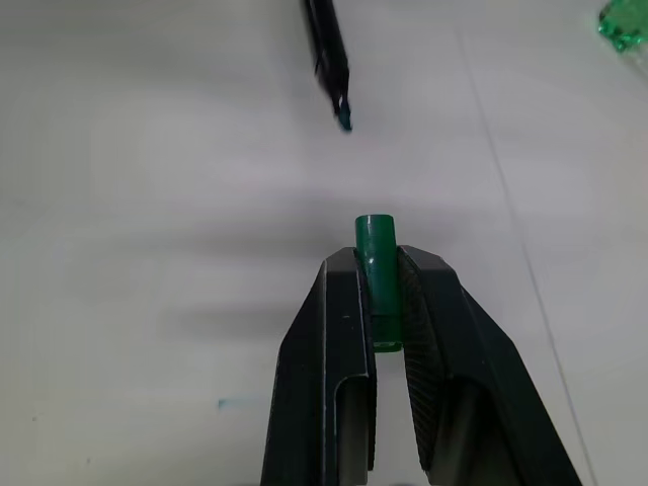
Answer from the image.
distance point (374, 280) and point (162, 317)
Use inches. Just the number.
4.3
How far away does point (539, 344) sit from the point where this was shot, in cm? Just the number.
24.9
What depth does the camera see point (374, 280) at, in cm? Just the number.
9.3
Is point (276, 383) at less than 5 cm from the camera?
No
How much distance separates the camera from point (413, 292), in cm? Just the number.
7.8
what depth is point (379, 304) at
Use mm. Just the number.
90
